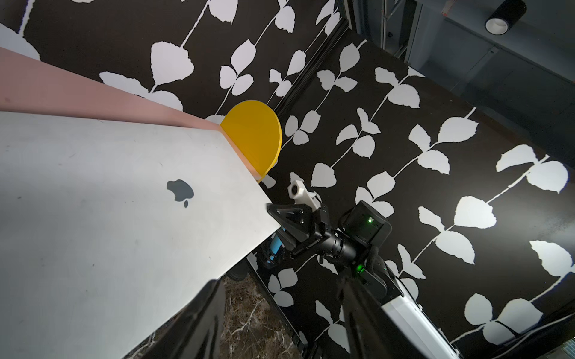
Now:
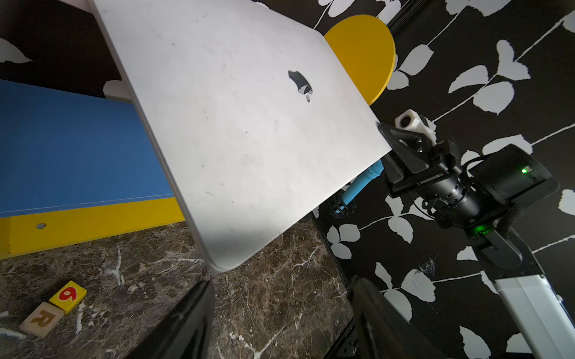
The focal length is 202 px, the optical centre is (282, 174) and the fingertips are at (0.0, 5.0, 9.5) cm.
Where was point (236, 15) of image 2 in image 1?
[112, 141]
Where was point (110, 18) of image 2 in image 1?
out of view
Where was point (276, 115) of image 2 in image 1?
[140, 233]
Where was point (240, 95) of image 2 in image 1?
[96, 227]
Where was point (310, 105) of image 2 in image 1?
[187, 210]
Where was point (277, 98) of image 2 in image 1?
[146, 215]
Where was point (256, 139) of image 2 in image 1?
[105, 268]
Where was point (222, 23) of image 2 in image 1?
[93, 155]
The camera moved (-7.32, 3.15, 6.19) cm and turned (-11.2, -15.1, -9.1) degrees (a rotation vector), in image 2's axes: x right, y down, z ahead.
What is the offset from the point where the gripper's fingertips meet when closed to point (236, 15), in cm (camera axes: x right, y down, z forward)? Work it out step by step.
Same point in image 1: (112, 141)
Lens distortion: small, but non-square pixels can throw off triangulation
Depth ≈ 18.8 cm
Right of the camera ≈ -4.3 cm
Down from the camera ≈ -13.9 cm
From the fingertips = (right, down, depth) − fingertips = (-4.3, -13.9, 18.8) − (0.0, 5.0, 9.5) = (-4.3, -18.9, 9.3) cm
If I closed now, would that point be between the fingertips? no
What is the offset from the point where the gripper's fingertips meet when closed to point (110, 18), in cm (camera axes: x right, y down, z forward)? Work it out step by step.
Same point in image 1: out of view, so can't triangulate
Depth ≈ 10.4 cm
Right of the camera ≈ -8.9 cm
Down from the camera ≈ -7.5 cm
From the fingertips = (right, down, depth) − fingertips = (-8.9, -7.5, 10.4) − (0.0, 5.0, 9.5) = (-8.9, -12.5, 0.9) cm
If I closed now, would that point be between the fingertips? no
